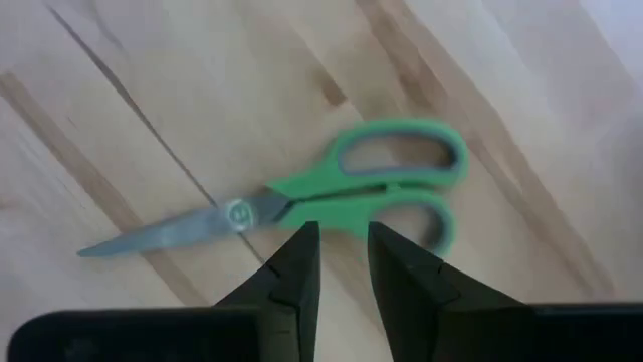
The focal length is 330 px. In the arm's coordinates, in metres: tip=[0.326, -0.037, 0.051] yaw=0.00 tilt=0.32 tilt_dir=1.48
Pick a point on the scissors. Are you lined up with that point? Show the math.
Scissors: pixel (323, 196)
Spot straight below the gripper: (336, 210)
Offset right in the image ≈ -0.007 m
Offset up in the image ≈ 0.007 m
Image right, in the arm's axes = (cos(yaw), sin(yaw)) = (cos(0.00), sin(0.00)) = (1.000, 0.000)
Image up, in the arm's axes = (-sin(yaw), cos(yaw)) = (0.000, 1.000)
Move = offset right × image right + offset up × image up = -0.007 × (1.000, 0.000) + 0.007 × (0.000, 1.000) = (-0.007, 0.007) m
Target = tip + move = (0.326, -0.037) + (-0.007, 0.007) = (0.319, -0.030) m
Length of the move = √((-0.007)² + 0.007²) = 0.010 m
Lined up (within 0.02 m)? 0.010 < 0.02, so yes
